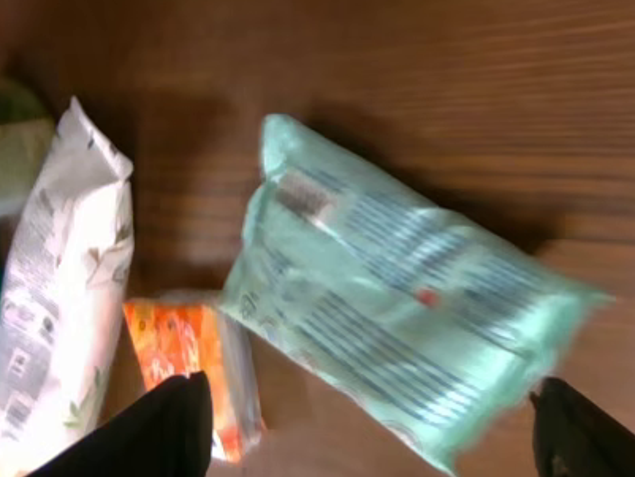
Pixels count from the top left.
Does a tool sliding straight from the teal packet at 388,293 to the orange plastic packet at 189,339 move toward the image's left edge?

yes

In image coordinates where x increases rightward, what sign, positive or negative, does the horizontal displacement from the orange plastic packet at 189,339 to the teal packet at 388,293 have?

positive

